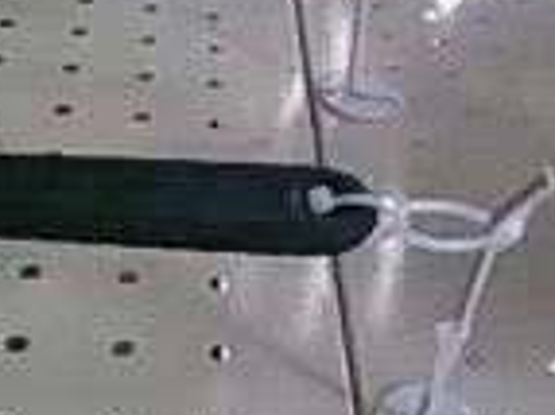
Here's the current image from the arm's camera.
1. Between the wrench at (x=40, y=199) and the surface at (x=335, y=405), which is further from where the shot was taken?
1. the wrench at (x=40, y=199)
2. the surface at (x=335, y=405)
2. the surface at (x=335, y=405)
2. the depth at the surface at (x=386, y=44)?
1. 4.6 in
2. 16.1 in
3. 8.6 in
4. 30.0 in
2. 16.1 in
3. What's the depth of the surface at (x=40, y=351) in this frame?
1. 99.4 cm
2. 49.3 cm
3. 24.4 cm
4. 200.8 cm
3. 24.4 cm
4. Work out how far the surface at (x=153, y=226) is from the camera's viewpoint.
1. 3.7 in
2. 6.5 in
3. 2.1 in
2. 6.5 in
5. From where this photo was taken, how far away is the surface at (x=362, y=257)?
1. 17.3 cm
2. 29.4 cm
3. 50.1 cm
2. 29.4 cm
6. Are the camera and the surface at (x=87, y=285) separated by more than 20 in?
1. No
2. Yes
1. No
